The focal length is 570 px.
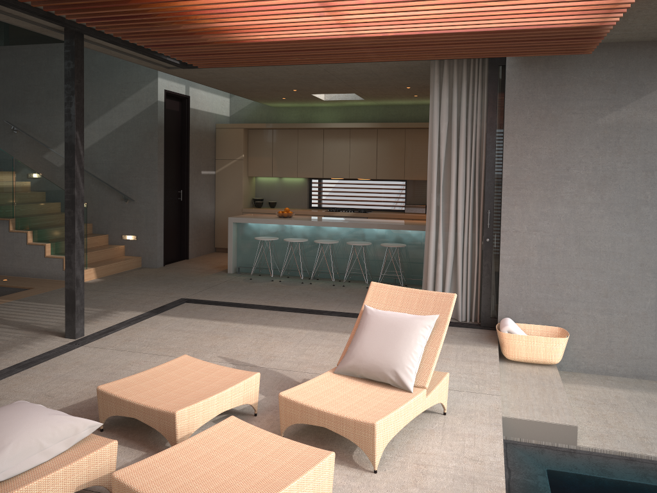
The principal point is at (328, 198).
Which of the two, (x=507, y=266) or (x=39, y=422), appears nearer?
(x=39, y=422)

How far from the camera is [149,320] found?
623cm

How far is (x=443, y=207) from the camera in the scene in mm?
6469

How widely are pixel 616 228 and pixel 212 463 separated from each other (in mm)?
4519

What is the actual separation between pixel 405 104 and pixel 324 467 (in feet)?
28.7

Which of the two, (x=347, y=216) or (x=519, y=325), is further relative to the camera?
(x=347, y=216)

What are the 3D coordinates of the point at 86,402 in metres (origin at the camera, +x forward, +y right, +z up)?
(4.02, -1.71, -1.44)

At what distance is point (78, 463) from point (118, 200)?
7423mm

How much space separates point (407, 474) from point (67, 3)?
145 inches

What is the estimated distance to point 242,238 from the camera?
30.1 ft

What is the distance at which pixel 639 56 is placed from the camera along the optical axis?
5432 mm

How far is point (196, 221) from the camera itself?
34.9 ft

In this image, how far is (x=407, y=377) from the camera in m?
3.63

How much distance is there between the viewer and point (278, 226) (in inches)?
354

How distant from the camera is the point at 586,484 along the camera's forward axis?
3.64m

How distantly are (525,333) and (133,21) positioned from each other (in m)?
4.69

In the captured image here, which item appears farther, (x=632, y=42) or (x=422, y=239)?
(x=422, y=239)

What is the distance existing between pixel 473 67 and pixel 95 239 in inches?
260

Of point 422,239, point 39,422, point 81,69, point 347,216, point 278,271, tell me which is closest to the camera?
point 39,422

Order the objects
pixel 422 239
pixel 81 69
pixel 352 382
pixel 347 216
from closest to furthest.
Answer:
pixel 352 382 → pixel 81 69 → pixel 422 239 → pixel 347 216

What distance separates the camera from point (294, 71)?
741 centimetres

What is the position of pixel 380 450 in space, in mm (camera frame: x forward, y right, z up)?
(3163, 292, -1405)

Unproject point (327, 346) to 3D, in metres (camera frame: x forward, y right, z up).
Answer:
(5.42, -0.01, -1.41)
